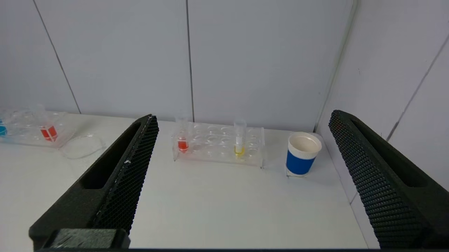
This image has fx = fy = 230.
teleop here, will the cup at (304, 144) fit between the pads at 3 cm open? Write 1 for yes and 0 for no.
0

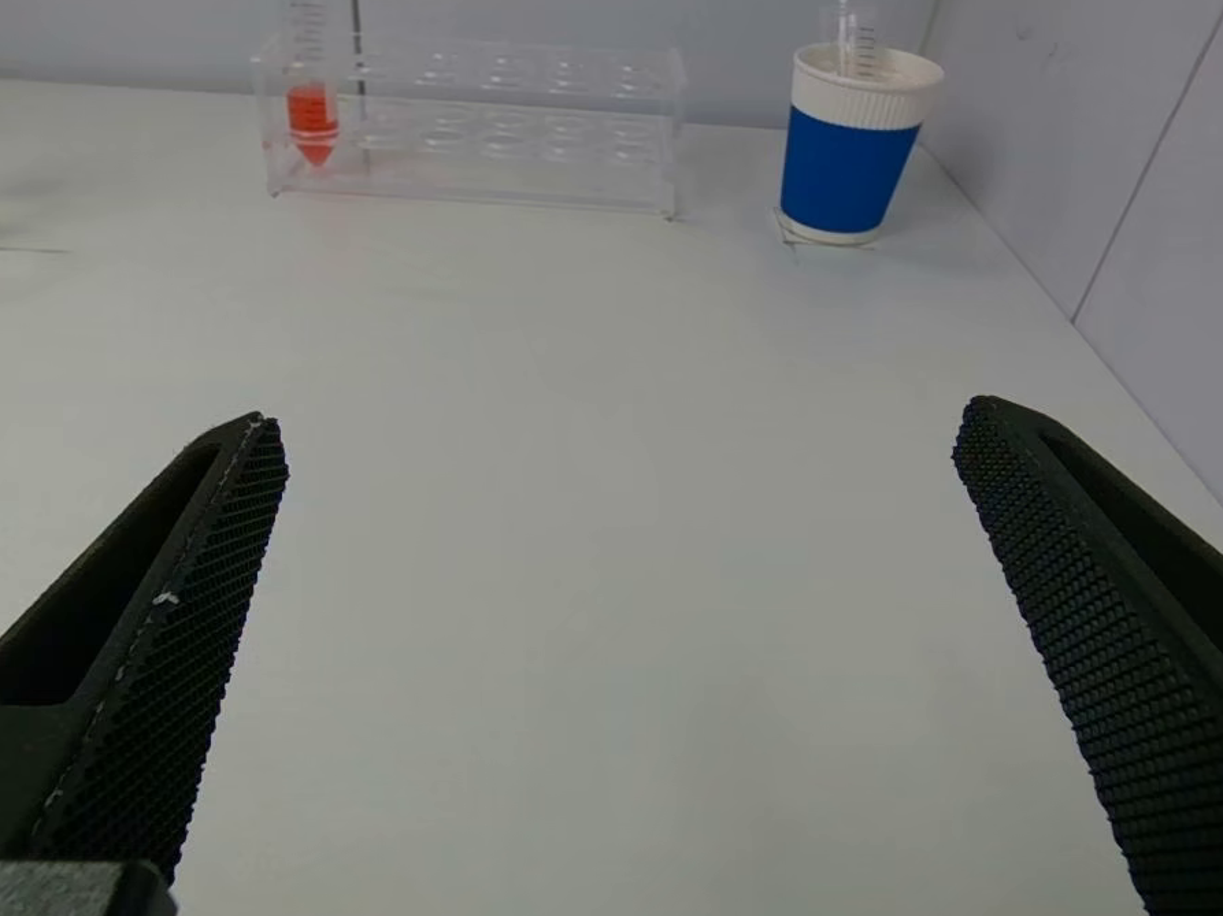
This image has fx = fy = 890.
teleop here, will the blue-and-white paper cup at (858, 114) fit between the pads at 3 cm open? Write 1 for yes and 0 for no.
0

